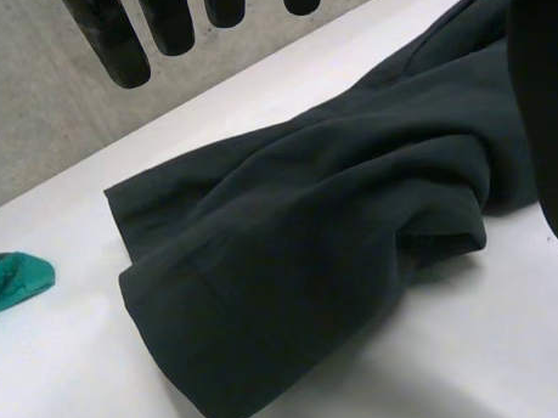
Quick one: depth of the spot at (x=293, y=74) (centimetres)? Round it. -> 62 centimetres.
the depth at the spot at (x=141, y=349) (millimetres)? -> 269 millimetres.
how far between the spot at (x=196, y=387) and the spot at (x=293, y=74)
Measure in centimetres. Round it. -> 50 centimetres.
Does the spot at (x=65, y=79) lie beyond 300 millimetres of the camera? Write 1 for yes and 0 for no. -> 1
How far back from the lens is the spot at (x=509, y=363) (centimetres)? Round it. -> 17 centimetres.
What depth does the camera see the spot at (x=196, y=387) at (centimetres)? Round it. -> 19 centimetres.
